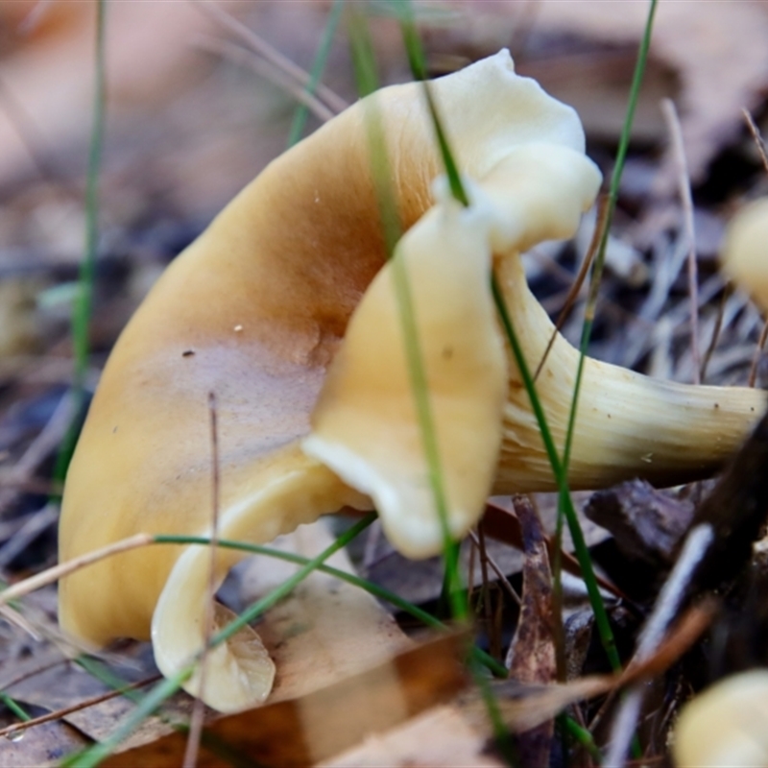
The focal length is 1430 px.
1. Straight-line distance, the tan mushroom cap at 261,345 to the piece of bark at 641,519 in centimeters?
4.5 centimeters.
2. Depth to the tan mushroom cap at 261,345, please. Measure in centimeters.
15.8 centimeters.
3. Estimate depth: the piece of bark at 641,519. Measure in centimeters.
15.2 centimeters.
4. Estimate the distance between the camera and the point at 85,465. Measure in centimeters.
14.9 centimeters.
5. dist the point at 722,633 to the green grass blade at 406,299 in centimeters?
4.4 centimeters.
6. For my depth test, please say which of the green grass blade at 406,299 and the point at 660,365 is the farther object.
The point at 660,365.
